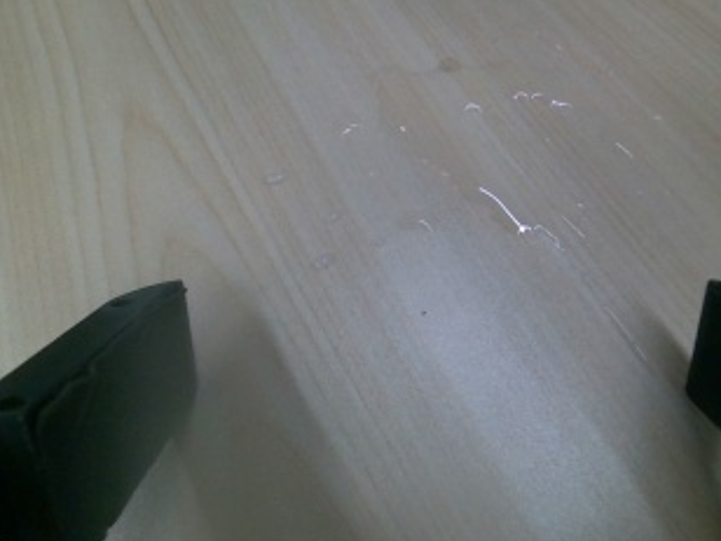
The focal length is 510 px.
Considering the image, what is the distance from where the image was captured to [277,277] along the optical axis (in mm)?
108

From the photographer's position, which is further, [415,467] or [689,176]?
[689,176]

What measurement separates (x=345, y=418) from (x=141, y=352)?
4.0 centimetres

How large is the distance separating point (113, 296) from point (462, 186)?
79 mm

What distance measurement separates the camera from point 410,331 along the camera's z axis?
101 mm

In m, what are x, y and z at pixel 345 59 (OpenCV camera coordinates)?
(-0.004, -0.056, 0.136)

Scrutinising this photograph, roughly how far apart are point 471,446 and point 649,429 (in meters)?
0.033

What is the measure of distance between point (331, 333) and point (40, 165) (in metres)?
0.083

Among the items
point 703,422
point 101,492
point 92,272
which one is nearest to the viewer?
point 101,492

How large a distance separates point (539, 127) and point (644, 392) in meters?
0.066

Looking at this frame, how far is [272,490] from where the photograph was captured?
9.0 cm

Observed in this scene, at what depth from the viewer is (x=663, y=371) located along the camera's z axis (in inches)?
3.70

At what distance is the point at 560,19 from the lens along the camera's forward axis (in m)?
0.139

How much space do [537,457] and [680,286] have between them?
0.157 ft

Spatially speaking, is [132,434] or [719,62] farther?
[719,62]

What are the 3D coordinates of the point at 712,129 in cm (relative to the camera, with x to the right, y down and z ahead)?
(8.7, -3.5, 11.9)

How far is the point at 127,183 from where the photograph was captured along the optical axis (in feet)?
0.400

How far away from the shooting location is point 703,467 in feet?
0.282

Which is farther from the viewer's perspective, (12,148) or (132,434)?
(12,148)

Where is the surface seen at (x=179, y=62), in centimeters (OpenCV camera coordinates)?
(-4.8, -5.6, 13.9)

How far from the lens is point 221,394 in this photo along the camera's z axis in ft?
0.322

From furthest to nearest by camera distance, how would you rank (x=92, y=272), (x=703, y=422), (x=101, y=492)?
(x=92, y=272)
(x=703, y=422)
(x=101, y=492)

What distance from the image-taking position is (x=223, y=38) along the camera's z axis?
142 millimetres
